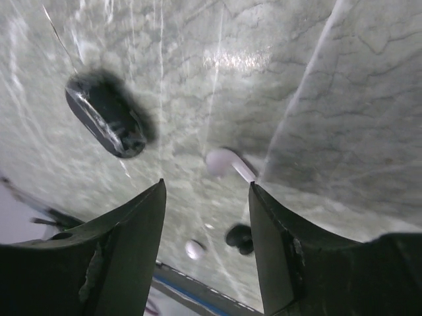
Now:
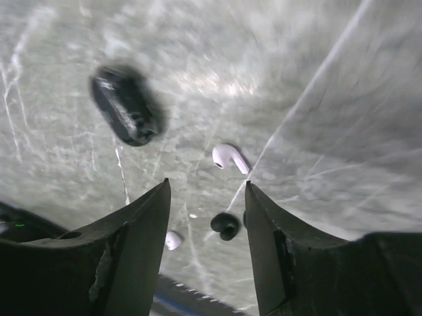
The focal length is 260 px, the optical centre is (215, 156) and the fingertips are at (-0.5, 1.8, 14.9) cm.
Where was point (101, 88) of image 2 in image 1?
[76, 100]
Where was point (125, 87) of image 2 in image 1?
[97, 96]
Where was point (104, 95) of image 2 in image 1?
[81, 107]
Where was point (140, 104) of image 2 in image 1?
[119, 112]
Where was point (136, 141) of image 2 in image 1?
[125, 155]
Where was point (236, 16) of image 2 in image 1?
out of view
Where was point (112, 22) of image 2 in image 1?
[75, 22]
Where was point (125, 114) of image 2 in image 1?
[106, 126]
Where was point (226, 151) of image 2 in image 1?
[225, 156]
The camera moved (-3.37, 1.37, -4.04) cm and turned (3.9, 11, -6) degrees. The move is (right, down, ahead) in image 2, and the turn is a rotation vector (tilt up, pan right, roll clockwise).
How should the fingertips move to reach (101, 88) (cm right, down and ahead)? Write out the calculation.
Match in image 1: (76, 100)
Lens distortion: small
With the camera's turn undone = (76, 100) rotated by (-3.9, -11, 6) degrees = (13, 94)
Disparity in x = 13 - 101 = -88 px
Pixels from centre = 13 - 215 = -202 px
Depth = (focal length * move right - pixels from centre * move ahead) / disparity = (260 * (-3.37) - (-202) * (-4.04)) / (-88) = (-876.2 - 816.08) / (-88) = -1692.28 / (-88) = 19.2 cm
Right of the camera = (x - centre x) * depth / focal length = (101 - 215) * 19.2 / 260 = -8.4 cm
Down from the camera = (y - centre y) * depth / focal length = (88 - 156) * 19.2 / 260 = -5.0 cm
From the fingertips = (right, down, depth) - fingertips = (-8.4, -5.0, 19.2) - (-0.5, 1.8, 14.9) = (-7.9, -6.8, 4.3) cm
Would the fingertips close on that exact spot? no
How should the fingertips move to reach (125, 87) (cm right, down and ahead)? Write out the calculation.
Match in image 1: (97, 96)
Lens distortion: small
With the camera's turn undone = (97, 96) rotated by (-3.9, -11, 6) degrees = (40, 93)
Disparity in x = 40 - 125 = -85 px
Pixels from centre = 40 - 215 = -175 px
Depth = (focal length * move right - pixels from centre * move ahead) / disparity = (260 * (-3.37) - (-175) * (-4.04)) / (-85) = (-876.2 - 707) / (-85) = -1583.2 / (-85) = 18.6 cm
Right of the camera = (x - centre x) * depth / focal length = (125 - 215) * 18.6 / 260 = -6.4 cm
Down from the camera = (y - centre y) * depth / focal length = (87 - 156) * 18.6 / 260 = -4.9 cm
From the fingertips = (right, down, depth) - fingertips = (-6.4, -4.9, 18.6) - (-0.5, 1.8, 14.9) = (-5.9, -6.7, 3.7) cm
Would the fingertips close on that exact spot? no
